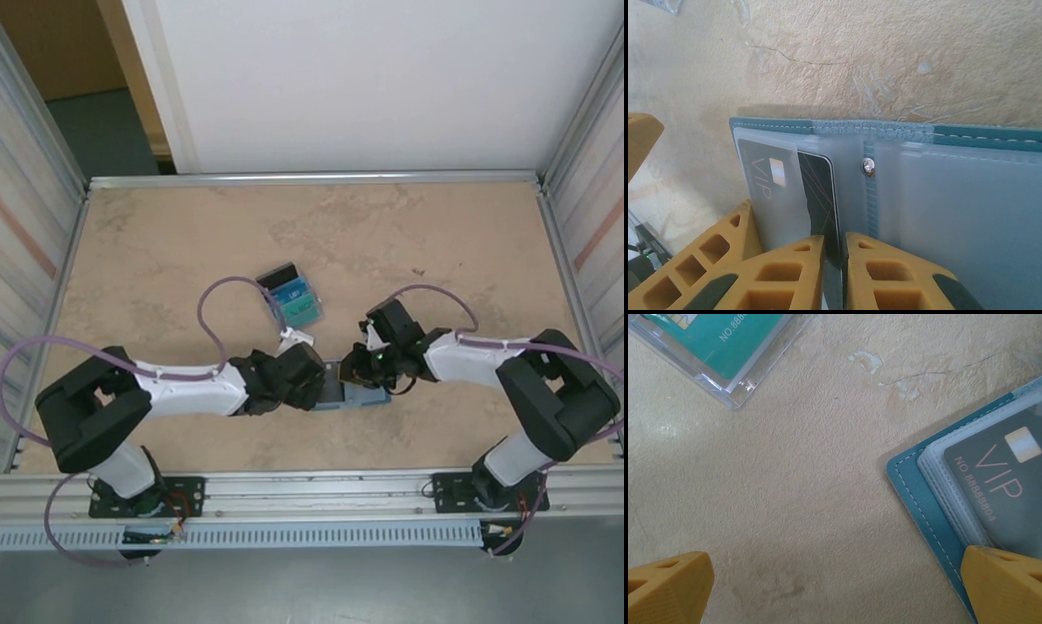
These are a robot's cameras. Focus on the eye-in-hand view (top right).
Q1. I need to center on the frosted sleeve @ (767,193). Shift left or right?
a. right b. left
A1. b.

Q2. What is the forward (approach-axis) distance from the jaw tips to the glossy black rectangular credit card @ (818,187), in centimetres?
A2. 0.9 centimetres.

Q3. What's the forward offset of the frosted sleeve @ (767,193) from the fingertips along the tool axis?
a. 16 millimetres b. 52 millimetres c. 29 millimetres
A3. c.

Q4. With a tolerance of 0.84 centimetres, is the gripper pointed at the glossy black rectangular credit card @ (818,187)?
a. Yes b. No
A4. b.

